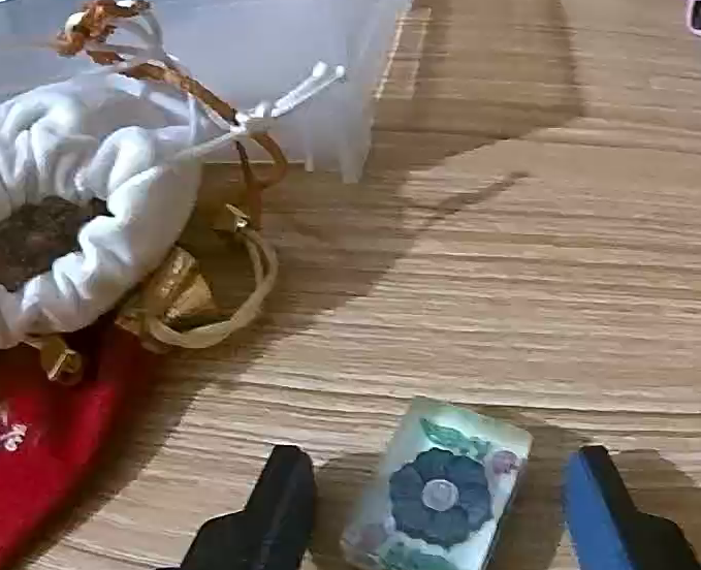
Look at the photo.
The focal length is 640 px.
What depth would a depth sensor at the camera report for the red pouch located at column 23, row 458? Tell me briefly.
0.124 m from the camera.

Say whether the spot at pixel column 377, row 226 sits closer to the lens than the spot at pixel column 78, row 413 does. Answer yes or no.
No

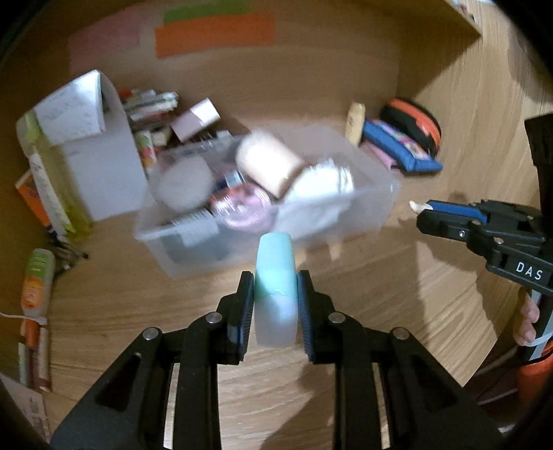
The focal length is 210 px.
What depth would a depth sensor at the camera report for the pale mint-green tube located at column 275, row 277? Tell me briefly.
0.111 m from the camera.

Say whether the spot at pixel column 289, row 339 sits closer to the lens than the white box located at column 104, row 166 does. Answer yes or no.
Yes

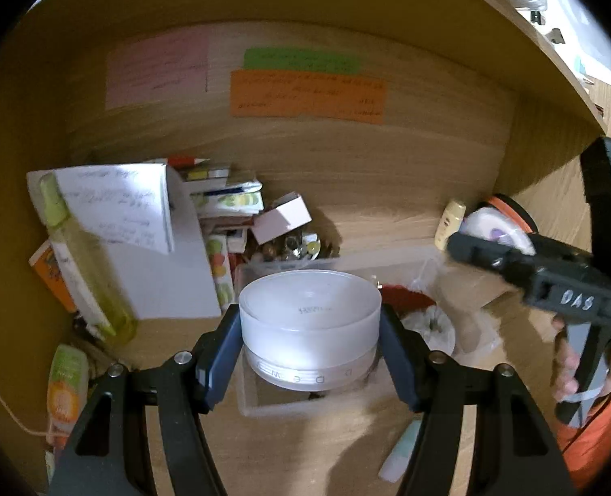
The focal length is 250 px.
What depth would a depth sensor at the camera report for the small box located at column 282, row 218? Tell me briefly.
0.293 m from the camera.

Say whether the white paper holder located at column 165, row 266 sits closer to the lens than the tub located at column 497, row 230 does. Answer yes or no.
No

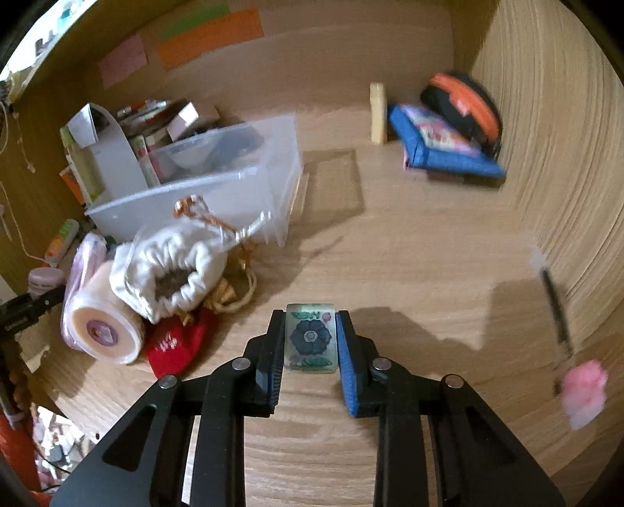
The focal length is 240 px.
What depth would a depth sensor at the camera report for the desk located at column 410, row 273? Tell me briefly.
0.174 m from the camera.

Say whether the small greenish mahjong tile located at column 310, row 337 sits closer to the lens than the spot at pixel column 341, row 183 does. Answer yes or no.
Yes

